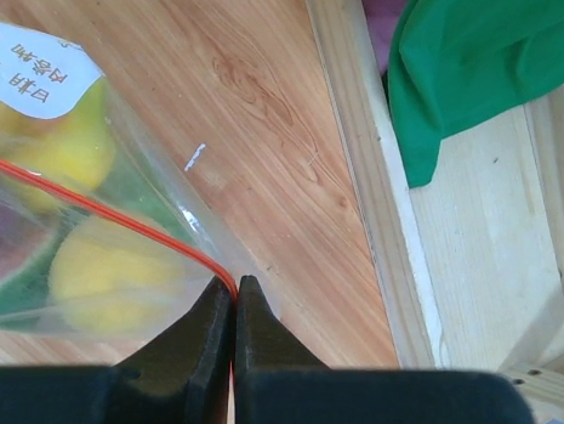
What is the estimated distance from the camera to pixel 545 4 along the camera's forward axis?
1.230 ft

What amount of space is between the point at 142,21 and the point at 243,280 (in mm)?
282

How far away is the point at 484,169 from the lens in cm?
47.9

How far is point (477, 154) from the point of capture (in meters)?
0.475

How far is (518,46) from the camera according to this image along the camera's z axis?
17.62 inches

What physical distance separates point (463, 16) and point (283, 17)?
0.464 feet

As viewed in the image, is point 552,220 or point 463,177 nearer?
point 463,177

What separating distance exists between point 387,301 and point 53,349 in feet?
0.903

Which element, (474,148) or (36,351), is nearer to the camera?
(36,351)

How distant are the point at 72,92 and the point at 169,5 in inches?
9.37

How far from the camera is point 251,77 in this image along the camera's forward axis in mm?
385

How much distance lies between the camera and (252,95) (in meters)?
0.385

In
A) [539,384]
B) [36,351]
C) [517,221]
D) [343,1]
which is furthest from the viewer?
[517,221]

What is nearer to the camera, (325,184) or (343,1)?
(343,1)

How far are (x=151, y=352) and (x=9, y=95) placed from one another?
10.3 centimetres

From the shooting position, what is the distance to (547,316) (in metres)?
0.511

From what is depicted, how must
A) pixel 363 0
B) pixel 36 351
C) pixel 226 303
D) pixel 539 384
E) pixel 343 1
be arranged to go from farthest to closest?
pixel 539 384
pixel 363 0
pixel 343 1
pixel 36 351
pixel 226 303

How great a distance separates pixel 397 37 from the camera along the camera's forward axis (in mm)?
314

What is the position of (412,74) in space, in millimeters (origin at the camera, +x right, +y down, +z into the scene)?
(88, -92, 324)

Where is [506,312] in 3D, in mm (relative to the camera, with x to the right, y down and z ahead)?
(228, 103, 487)

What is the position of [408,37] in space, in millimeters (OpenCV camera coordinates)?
(75, -105, 289)

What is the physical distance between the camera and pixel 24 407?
0.030 metres
